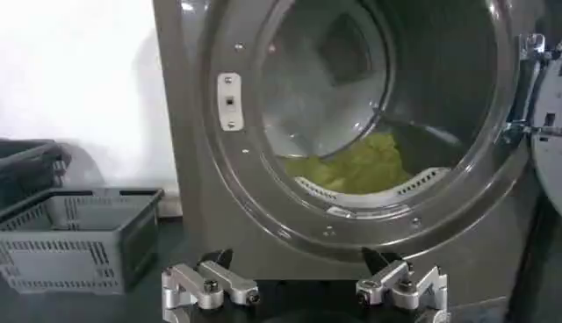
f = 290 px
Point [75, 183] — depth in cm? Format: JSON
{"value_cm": 77.4}

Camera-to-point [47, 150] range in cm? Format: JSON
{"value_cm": 71.0}

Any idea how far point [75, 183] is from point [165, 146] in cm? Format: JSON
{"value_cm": 27.7}

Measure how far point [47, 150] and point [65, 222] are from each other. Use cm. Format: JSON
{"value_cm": 18.5}

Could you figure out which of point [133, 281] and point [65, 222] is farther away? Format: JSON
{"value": "point [65, 222]"}

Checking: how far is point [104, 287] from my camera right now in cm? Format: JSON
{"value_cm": 56.8}

